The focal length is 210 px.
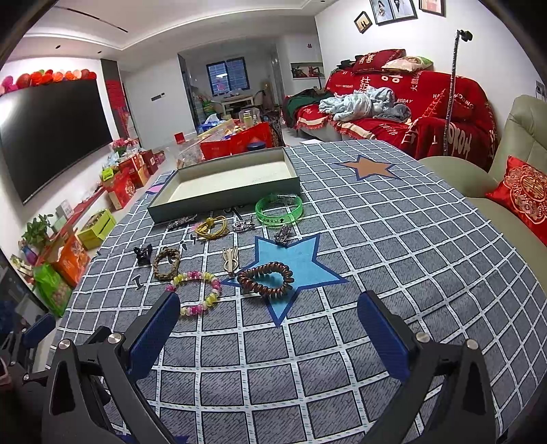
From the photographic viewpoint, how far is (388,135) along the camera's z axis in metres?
1.010

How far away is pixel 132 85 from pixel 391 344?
5553mm

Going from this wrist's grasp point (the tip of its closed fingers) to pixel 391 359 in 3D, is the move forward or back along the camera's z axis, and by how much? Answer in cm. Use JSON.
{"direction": "back", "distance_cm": 6.6}

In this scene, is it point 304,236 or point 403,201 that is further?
point 403,201

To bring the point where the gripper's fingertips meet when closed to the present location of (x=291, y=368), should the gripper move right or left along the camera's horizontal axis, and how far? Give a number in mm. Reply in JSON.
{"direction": "right", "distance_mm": 19}

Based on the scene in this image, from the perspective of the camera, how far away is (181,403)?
0.128 m

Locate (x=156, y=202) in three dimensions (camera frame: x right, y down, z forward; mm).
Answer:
(-233, -65, 393)

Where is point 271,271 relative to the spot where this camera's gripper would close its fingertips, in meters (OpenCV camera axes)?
(0.003, 0.004, 0.096)

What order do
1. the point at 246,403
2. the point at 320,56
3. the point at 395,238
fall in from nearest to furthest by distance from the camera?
the point at 246,403 → the point at 395,238 → the point at 320,56

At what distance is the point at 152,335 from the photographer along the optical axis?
0.248ft

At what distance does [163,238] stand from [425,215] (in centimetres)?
43.9

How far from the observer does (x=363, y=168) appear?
1.401ft

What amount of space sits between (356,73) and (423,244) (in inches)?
102.07

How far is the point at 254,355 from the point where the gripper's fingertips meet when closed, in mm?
81

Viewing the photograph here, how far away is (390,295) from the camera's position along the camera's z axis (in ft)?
0.604

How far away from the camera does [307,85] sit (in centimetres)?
385.9

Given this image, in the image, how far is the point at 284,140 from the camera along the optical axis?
8.958 ft

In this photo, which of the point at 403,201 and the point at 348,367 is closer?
the point at 348,367

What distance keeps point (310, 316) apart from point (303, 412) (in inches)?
3.67

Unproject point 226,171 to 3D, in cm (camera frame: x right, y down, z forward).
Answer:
(-10.7, -16.0, 51.8)

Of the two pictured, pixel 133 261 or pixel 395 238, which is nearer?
pixel 395 238

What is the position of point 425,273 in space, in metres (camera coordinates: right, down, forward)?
(0.183, 0.046, 0.192)

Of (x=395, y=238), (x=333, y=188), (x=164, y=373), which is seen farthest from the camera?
(x=333, y=188)

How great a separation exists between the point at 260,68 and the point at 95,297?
6658 mm

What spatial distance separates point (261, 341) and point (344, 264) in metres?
0.126

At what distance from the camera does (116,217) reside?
1791 mm

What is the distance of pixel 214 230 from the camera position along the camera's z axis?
1.059ft
